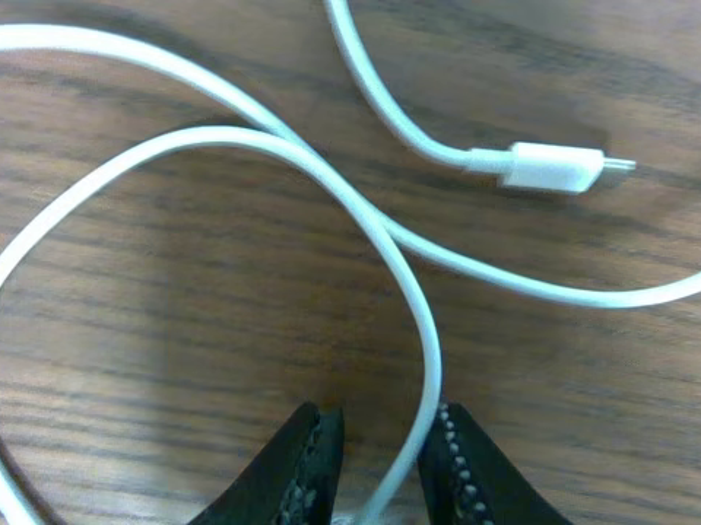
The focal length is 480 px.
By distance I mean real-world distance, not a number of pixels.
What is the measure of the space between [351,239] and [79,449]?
7.1cm

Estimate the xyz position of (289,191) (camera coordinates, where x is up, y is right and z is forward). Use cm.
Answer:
(1.5, -1.2, 9.8)

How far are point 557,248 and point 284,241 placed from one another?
57 mm

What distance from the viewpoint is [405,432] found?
0.100 m

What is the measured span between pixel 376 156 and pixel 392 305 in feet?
0.102

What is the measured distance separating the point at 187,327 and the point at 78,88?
53 millimetres

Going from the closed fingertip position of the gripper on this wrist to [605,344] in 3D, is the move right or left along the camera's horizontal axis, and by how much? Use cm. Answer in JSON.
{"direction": "right", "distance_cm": 5.0}

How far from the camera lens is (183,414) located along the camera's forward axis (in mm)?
101

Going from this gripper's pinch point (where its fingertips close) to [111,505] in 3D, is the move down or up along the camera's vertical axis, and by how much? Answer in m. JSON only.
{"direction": "down", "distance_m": 0.017}

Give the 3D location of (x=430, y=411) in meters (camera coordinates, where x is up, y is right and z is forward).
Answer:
(-0.031, 0.017, 0.098)

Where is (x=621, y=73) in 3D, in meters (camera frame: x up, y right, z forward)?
(0.040, 0.057, 0.096)

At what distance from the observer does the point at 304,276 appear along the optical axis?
0.325 ft

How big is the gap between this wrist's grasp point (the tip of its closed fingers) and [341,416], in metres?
0.009

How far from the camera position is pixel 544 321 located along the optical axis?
0.099 meters

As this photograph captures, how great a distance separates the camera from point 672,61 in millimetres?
95

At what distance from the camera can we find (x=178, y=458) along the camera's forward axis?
0.332 feet

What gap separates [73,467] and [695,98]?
0.499ft

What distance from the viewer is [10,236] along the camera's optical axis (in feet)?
0.329

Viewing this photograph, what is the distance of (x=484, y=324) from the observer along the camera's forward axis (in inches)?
3.89

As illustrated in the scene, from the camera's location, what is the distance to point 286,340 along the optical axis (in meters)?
0.099

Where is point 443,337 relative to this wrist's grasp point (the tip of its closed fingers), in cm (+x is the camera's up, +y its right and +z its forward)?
(1.8, 1.4, 0.4)

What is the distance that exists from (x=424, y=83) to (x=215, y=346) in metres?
0.070
